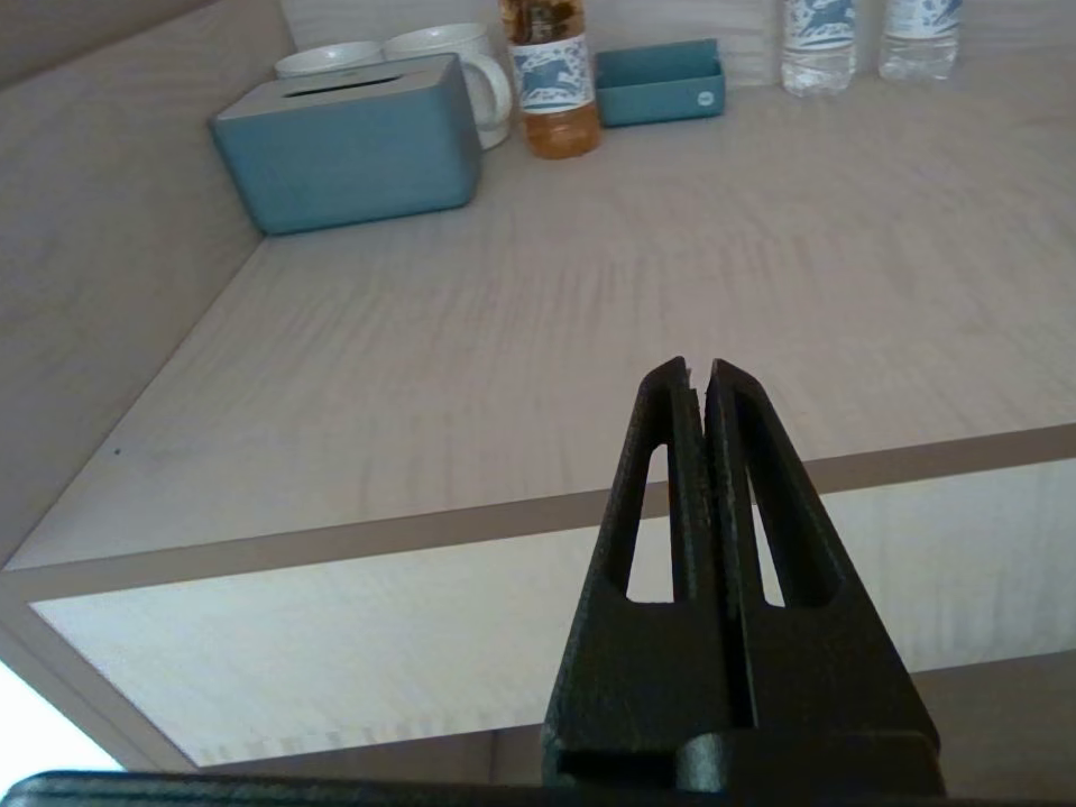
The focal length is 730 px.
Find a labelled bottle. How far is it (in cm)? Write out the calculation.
Location: (568, 79)
Edge pixels: (515, 81), (592, 69)
Span in pixels = √((592 − 515)² + (81 − 69)²) = 78 px
Actual span ≈ 6.1 cm
Depth = focal length × actual span ÷ span in pixels = 730 × 6.1 ÷ 78 = 57.1 cm
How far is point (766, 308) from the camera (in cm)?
37.9
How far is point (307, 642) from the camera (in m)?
0.314
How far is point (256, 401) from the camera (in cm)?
37.1
